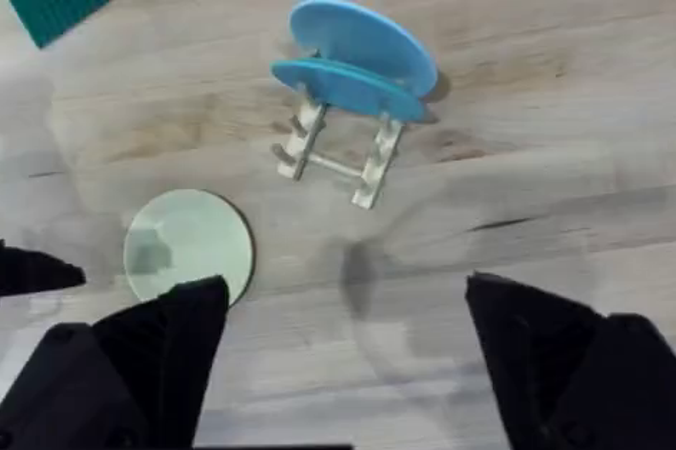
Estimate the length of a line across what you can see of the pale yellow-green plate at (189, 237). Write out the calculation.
True span ≈ 11.5 cm
Edges: (125, 243), (252, 249)
Apparent span = √((252 − 125)² + (249 − 243)²) = 127 px
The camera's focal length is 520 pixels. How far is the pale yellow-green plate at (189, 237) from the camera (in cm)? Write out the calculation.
Distance from the camera = focal length × true span ÷ apparent span = 520 × 11.5 ÷ 127 = 47.1 cm
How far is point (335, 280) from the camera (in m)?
0.447
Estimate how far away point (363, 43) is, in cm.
36.7
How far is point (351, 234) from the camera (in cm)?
44.5
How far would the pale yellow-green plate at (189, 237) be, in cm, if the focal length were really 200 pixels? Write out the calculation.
Distance from the camera = focal length × true span ÷ apparent span = 200 × 11.5 ÷ 127 = 18.1 cm
